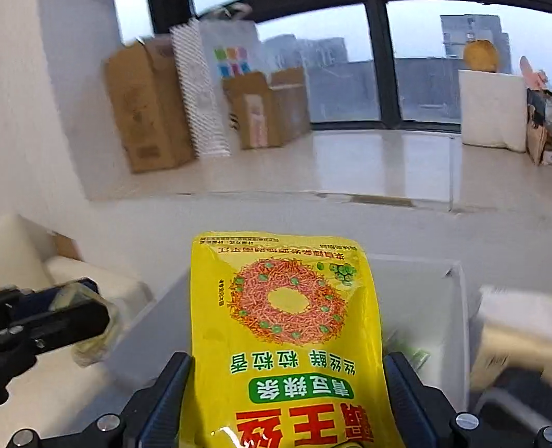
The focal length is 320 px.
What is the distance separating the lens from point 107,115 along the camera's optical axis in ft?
2.790

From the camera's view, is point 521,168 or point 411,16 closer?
point 521,168

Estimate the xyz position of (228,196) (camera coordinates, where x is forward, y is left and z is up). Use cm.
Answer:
(55.0, 8.1, 4.9)

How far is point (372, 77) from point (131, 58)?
0.682 metres

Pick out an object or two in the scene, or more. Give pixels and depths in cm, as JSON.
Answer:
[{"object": "white block", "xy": [531, 341], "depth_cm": 20.3}, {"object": "grey table", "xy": [146, 346], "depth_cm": 28.1}, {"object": "yellow snack bag", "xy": [286, 357], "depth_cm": 10.0}]

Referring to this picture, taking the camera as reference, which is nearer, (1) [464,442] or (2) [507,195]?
(1) [464,442]

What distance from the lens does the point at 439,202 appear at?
0.384m

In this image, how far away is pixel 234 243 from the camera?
5.56 inches

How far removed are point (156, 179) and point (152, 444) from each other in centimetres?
79.4

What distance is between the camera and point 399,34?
2.491 feet

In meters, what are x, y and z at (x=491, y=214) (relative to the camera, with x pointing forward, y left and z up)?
(0.343, -0.274, 0.022)

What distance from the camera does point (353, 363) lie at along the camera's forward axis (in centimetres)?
10.3

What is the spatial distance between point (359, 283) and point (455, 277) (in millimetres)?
197

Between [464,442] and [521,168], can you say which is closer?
[464,442]

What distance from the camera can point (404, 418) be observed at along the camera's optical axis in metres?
0.074

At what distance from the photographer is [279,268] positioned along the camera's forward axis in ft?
0.427

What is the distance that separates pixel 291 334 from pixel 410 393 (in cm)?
4.6

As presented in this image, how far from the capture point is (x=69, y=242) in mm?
1041
